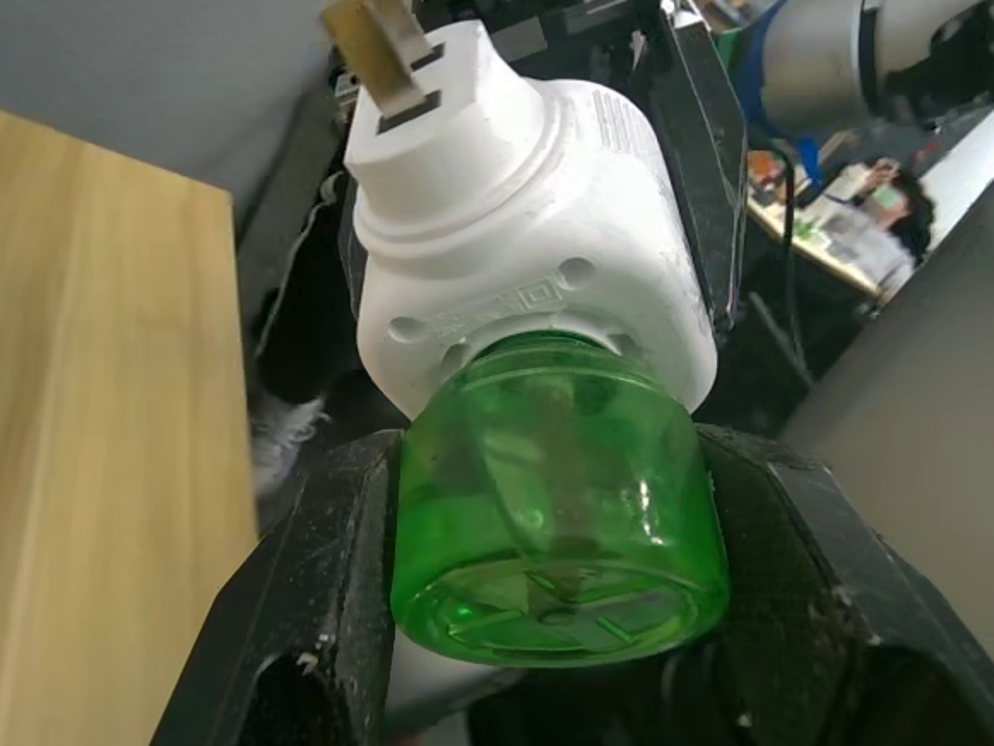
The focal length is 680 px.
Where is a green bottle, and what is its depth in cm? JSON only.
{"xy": [553, 507], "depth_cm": 7.3}
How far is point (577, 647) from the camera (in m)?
0.096
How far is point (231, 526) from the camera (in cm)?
33.7
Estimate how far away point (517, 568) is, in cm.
7.2
